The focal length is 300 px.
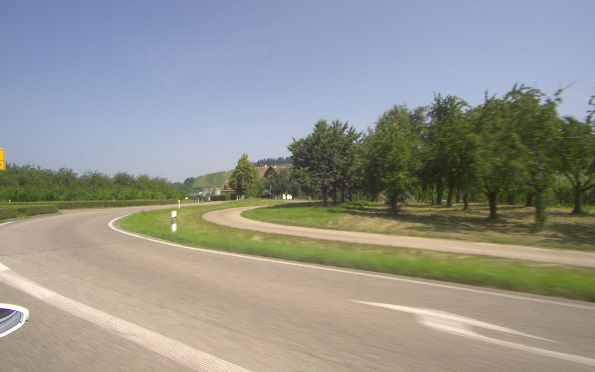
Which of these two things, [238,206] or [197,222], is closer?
[197,222]

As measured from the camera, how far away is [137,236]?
11277 mm

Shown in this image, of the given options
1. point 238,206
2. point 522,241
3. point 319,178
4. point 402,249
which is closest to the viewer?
point 402,249

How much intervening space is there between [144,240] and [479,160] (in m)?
14.0

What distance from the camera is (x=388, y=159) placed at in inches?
854

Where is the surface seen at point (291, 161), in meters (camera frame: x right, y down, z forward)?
(-0.59, -2.78, 29.53)

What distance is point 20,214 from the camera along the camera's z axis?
1956 cm

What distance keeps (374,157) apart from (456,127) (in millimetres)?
6106

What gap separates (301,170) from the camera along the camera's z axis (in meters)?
27.2

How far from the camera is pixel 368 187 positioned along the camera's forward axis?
22874mm

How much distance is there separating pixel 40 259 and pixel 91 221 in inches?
457

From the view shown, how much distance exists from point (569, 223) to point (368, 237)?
16.0m

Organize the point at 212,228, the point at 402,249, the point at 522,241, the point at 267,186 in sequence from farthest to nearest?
1. the point at 267,186
2. the point at 212,228
3. the point at 522,241
4. the point at 402,249

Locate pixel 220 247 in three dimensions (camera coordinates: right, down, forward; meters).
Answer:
(-2.16, 1.49, 8.52)

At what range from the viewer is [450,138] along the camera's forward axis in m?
21.4

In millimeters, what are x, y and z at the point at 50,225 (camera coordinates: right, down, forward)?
(-12400, 1607, 15232)

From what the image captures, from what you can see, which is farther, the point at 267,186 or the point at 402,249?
the point at 267,186

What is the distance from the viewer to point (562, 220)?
2164 centimetres

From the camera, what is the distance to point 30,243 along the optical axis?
931cm

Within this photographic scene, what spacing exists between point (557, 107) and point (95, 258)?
18531 mm

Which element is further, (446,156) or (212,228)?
(446,156)

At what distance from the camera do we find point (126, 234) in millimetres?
11687

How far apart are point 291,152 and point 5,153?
20.9 metres
